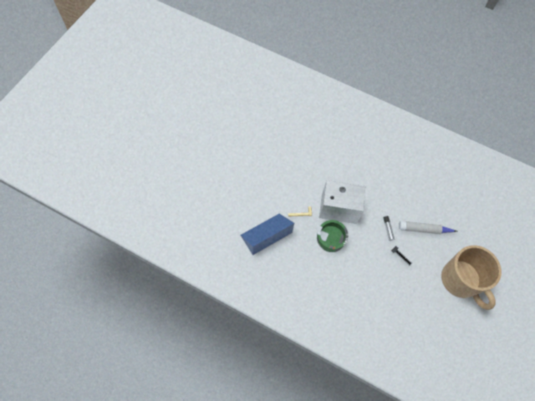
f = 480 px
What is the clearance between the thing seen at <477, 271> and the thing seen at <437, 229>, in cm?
Approx. 4.7 cm
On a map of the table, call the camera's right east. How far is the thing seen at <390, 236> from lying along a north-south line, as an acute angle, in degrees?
Approx. 12 degrees
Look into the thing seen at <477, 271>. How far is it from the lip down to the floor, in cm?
Approx. 6.3 cm
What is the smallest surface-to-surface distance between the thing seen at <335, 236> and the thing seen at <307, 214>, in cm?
Approx. 2.6 cm
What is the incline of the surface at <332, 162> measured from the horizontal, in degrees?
Approx. 0 degrees
